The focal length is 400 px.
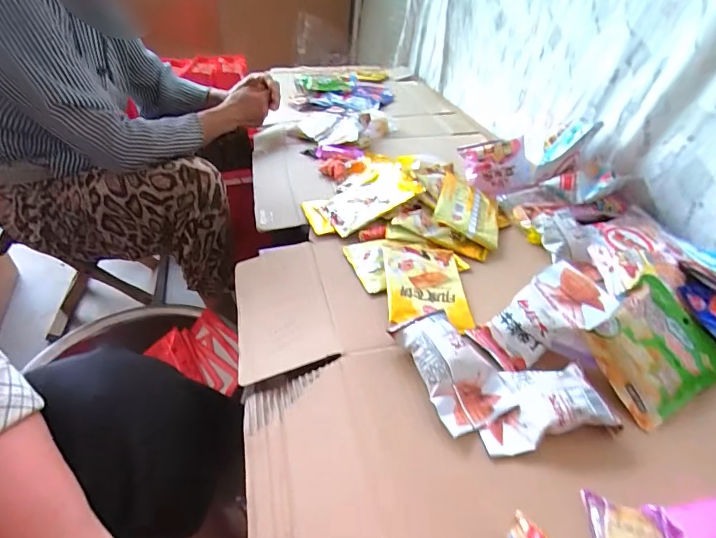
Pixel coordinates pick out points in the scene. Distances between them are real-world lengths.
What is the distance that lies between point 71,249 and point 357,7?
1941mm

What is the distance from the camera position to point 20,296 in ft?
3.970

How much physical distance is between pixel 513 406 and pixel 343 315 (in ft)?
0.684

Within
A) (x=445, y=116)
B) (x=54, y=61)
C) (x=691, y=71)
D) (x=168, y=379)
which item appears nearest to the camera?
(x=168, y=379)

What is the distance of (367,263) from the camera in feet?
1.837

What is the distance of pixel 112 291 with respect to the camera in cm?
113.9

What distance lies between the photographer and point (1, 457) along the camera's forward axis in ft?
0.915

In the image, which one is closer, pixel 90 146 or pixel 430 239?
pixel 430 239

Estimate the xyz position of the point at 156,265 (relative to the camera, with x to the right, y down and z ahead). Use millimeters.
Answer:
(-650, -12, 1298)

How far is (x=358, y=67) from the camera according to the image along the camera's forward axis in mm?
1375

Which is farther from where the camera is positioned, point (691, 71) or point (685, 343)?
point (691, 71)

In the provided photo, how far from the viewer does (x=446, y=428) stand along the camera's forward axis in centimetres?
36.6

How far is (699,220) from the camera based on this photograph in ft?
1.835

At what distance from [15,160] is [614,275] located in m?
1.028

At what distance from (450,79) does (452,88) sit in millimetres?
29

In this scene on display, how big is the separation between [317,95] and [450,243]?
708 millimetres

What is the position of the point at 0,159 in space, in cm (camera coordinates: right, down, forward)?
(-67.2, -20.5, 75.7)

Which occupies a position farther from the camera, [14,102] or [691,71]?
[14,102]

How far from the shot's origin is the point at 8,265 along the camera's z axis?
3.940 feet

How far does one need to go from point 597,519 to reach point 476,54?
1058mm

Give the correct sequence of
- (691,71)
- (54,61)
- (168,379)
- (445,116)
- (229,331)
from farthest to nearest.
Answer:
(445,116) → (229,331) → (54,61) → (691,71) → (168,379)

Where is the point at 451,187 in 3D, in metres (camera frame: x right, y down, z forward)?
(0.153, -0.133, 0.660)

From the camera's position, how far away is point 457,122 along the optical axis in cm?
105.9
